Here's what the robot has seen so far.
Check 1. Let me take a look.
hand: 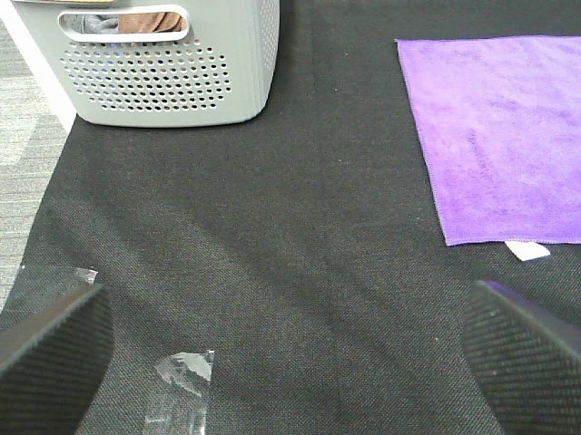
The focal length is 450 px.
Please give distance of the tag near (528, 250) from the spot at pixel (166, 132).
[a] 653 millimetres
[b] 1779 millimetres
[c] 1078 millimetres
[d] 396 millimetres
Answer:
d
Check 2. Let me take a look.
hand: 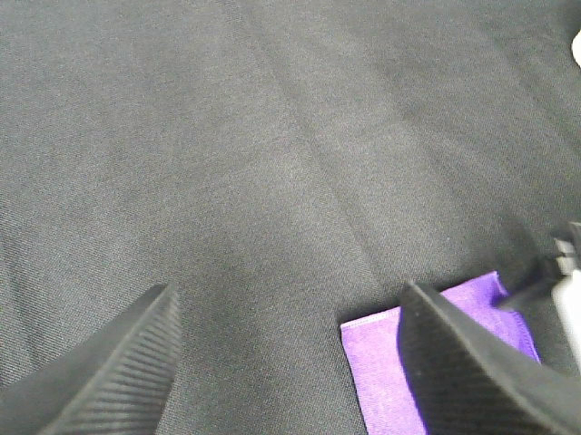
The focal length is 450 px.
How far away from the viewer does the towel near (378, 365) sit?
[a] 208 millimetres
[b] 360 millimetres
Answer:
b
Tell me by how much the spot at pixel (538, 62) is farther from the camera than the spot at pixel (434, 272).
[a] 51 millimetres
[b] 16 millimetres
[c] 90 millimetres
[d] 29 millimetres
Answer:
c
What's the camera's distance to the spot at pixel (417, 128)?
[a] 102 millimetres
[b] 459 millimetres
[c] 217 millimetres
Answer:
b
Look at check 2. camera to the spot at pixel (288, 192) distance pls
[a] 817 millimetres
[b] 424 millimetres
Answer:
b
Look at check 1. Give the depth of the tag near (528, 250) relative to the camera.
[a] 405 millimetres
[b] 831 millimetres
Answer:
a
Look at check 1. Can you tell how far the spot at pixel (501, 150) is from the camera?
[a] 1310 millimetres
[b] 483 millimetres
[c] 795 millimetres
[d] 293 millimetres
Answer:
b
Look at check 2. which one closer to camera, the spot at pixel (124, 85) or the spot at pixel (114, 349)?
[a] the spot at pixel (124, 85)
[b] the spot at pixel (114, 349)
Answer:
b
